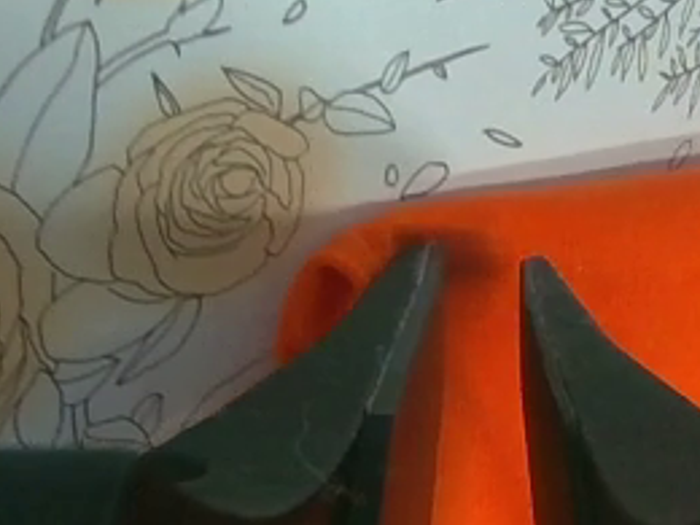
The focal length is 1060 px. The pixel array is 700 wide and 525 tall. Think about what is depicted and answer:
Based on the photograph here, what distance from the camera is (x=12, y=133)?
0.379 feet

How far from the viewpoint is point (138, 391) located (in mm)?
139

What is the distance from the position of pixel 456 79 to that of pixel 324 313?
3.7 centimetres

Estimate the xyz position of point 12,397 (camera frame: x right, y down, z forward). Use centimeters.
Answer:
(-3.8, 1.5, 12.9)

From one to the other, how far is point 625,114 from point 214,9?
0.079m

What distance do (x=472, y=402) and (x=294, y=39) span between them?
60 millimetres

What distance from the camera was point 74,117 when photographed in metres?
0.119

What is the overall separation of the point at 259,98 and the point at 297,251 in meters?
0.023

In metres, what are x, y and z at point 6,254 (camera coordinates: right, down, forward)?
(-0.037, -0.001, 0.121)

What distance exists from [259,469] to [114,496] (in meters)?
0.043

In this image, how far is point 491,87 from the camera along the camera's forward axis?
15.2 centimetres

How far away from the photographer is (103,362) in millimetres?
134

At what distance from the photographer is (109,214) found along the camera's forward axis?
4.96 inches

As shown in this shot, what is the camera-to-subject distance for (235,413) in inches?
3.61

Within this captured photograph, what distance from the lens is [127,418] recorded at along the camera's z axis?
14.0 cm

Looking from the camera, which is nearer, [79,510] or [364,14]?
[79,510]

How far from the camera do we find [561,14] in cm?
15.4

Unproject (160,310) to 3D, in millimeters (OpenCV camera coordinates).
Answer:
(-23, 6, 135)

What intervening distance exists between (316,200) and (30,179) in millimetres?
38
